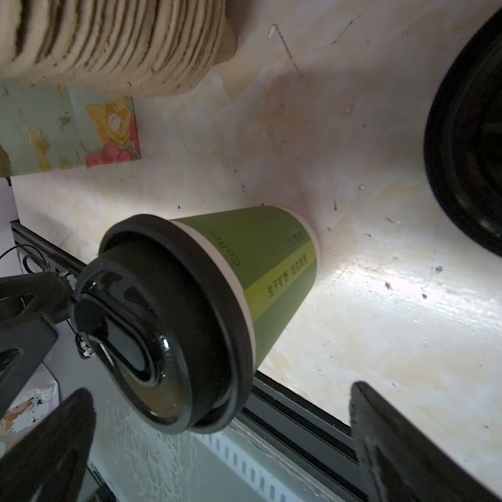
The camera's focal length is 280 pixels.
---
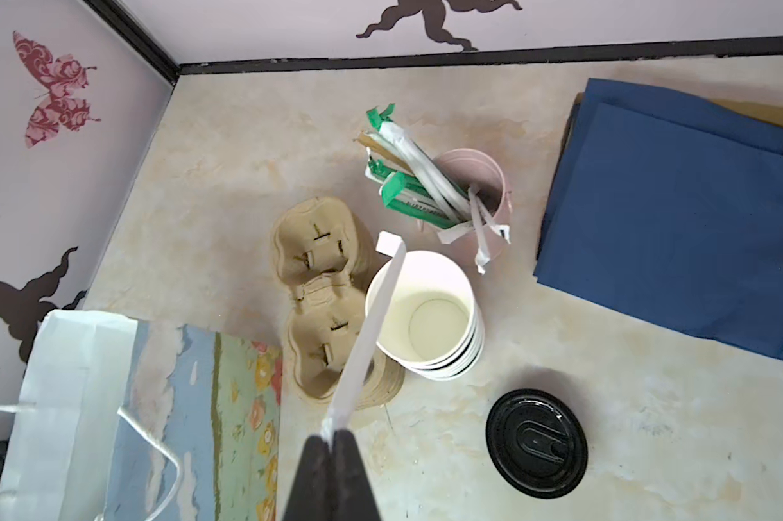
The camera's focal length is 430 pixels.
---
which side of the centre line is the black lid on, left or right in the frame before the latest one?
Left
